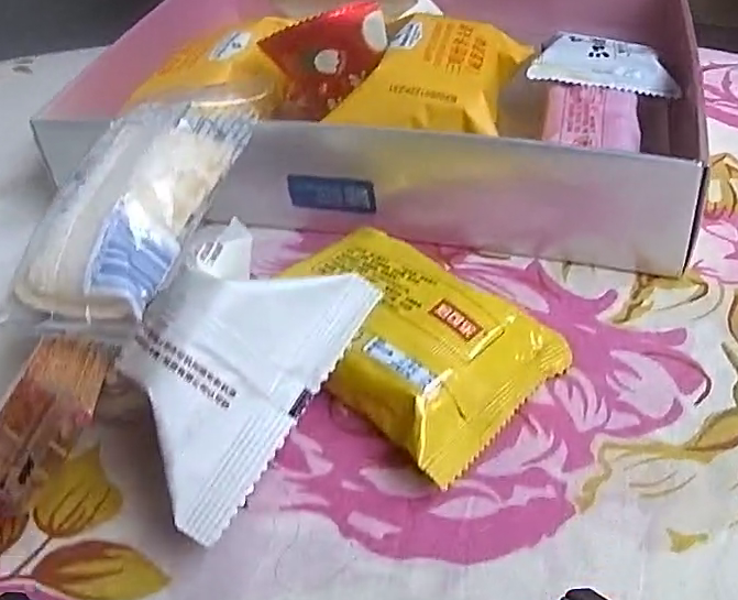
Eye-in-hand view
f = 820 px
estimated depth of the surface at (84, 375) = 19.9 centimetres
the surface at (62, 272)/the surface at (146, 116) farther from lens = the surface at (146, 116)
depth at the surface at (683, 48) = 32.1 centimetres
